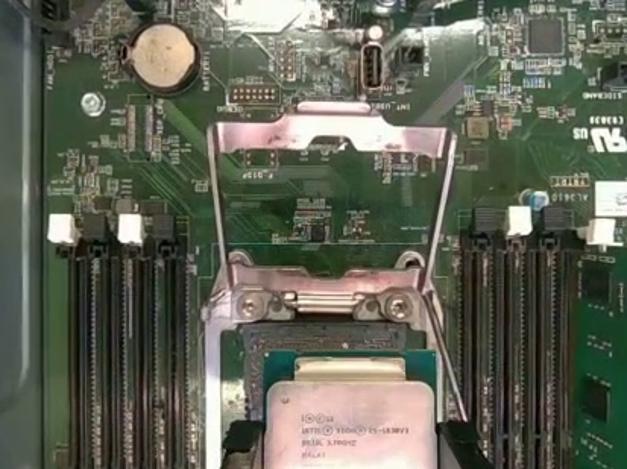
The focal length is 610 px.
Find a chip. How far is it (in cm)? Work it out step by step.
Pixel: (544, 40)
Edges: (545, 17), (545, 55)
Span in the image = 55 - 17 = 38 px
Actual span ≈ 1.2 cm
Depth = focal length · actual span / span in the image = 610 · 1.2 / 38 = 19.3 cm
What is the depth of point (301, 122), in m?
0.145
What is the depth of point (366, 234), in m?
0.193
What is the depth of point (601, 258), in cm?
17.3
